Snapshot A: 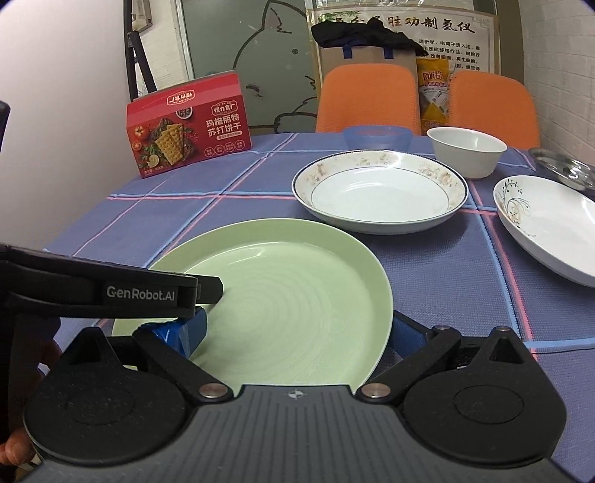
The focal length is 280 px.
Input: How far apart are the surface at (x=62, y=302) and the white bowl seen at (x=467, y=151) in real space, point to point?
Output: 36.0 centimeters.
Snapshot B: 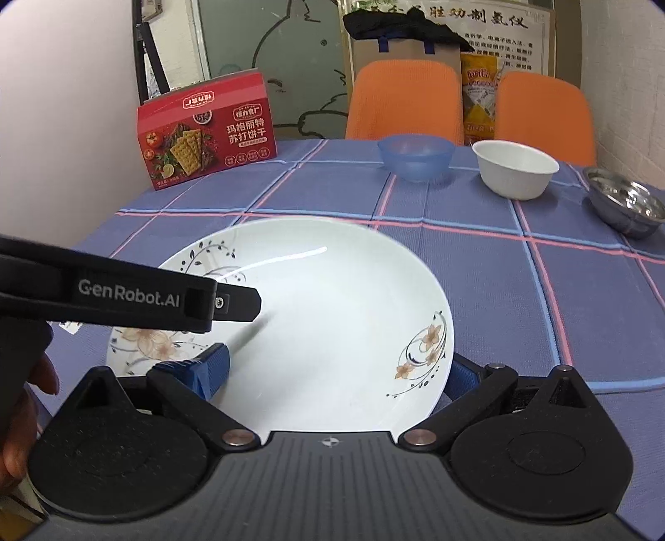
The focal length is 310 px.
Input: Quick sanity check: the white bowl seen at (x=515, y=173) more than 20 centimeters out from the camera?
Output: Yes.
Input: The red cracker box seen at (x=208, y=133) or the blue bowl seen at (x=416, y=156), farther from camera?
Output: The red cracker box.
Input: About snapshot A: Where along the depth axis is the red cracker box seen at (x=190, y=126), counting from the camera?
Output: 44.8 centimeters.
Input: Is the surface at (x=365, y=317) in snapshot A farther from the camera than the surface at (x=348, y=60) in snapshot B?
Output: No.
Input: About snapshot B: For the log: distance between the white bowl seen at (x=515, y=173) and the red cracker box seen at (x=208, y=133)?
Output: 44.8 centimeters.
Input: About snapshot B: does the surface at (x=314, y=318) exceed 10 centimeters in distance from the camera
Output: Yes.
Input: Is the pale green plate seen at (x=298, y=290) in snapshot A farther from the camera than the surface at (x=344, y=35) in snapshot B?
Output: No.
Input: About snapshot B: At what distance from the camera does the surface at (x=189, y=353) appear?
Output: 15.3 centimeters.
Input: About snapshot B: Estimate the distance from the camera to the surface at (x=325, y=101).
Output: 138.8 centimeters.
